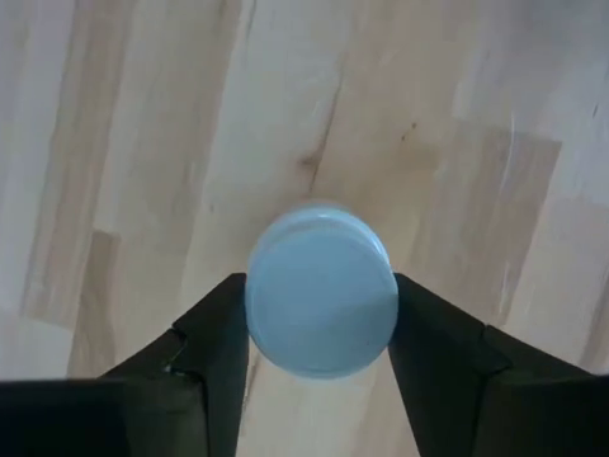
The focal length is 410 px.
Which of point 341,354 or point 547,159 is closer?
point 341,354

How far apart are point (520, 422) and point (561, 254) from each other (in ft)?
0.442

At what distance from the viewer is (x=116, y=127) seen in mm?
172

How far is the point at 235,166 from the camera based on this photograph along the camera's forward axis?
0.561ft

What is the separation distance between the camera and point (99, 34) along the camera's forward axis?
6.60 inches

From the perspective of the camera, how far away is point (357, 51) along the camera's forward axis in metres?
0.163

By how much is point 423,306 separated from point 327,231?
0.026 meters

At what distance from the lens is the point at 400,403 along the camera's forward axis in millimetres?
179

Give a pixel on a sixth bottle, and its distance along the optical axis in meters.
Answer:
(321, 291), 0.096 meters

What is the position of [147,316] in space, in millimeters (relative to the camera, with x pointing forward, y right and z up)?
(181, -70, -39)

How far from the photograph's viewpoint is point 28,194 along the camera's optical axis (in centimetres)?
17.8

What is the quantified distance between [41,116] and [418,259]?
0.563ft

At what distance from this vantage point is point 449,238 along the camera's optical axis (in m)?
0.169

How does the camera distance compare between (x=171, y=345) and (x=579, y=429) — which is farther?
(x=171, y=345)

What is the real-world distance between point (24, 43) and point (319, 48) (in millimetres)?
126

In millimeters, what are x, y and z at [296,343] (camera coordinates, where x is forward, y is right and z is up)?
(97, -2, -27)

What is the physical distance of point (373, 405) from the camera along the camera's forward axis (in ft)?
0.590

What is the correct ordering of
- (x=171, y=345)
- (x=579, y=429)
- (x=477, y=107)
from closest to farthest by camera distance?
(x=579, y=429) → (x=171, y=345) → (x=477, y=107)
